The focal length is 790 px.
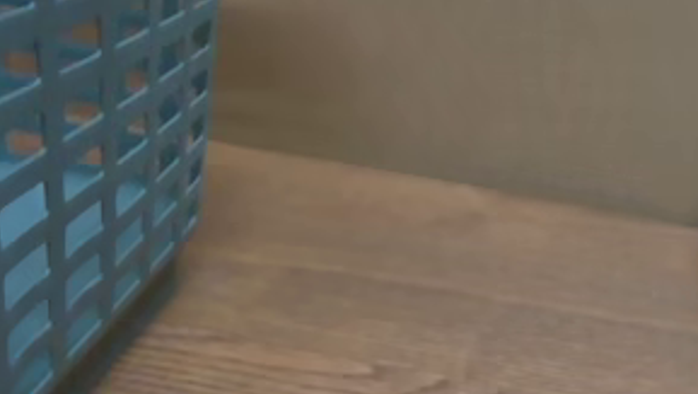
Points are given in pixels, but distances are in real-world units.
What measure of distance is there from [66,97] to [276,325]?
7.38 inches

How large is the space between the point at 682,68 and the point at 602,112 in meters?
0.066

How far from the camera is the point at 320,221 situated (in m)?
0.551

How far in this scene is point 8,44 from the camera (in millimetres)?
249

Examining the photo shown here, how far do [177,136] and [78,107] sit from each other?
2.85 inches

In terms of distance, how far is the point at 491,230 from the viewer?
555 mm

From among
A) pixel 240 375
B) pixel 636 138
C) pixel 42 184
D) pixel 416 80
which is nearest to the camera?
pixel 42 184

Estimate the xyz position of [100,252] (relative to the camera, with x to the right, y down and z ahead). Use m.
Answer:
(-0.096, 0.023, 0.332)

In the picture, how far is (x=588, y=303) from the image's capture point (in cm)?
46.9

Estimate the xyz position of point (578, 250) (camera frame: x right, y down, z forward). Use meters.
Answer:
(0.161, 0.036, 0.534)

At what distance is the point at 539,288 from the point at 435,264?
0.069 metres

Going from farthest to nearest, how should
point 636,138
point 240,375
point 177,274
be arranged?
point 636,138, point 177,274, point 240,375

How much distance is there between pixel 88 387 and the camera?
380 mm

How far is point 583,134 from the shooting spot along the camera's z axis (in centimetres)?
59.2

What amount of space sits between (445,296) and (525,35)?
223 millimetres

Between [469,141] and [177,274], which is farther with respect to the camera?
[469,141]

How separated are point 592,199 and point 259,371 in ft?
1.074

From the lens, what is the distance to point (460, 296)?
0.468m

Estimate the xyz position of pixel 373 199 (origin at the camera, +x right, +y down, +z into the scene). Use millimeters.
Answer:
(20, 2, 589)

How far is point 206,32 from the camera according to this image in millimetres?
401

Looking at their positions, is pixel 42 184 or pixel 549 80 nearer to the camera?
pixel 42 184

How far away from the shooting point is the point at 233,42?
2.164 ft

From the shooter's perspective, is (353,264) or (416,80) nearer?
(353,264)
